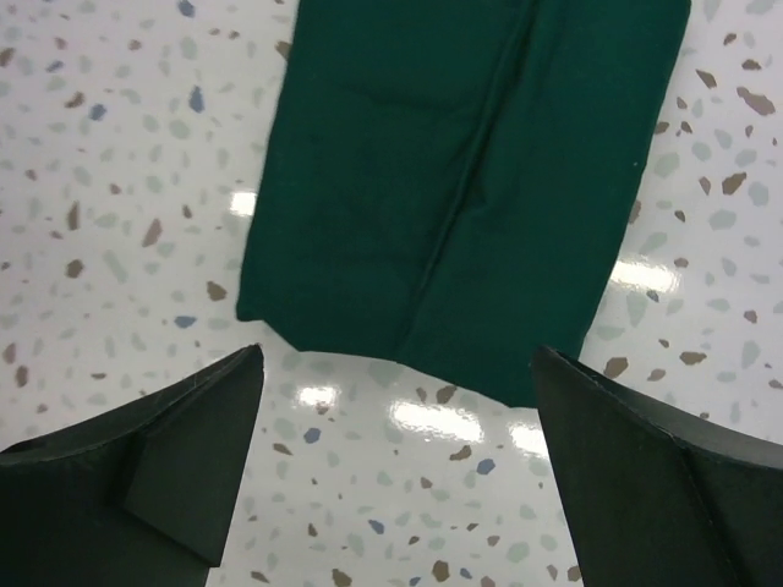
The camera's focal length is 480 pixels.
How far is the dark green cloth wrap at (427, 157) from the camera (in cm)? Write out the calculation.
Real span: about 24.6 cm
Endpoints: (276, 117), (628, 211)
Span in pixels = sqrt((628 - 276)^2 + (211 - 117)^2) = 364 px
Depth = focal length * real span / span in pixels = 480 * 24.6 / 364 = 32.4 cm
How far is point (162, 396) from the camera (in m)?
0.102
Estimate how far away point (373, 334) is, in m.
0.335
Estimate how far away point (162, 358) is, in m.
0.414
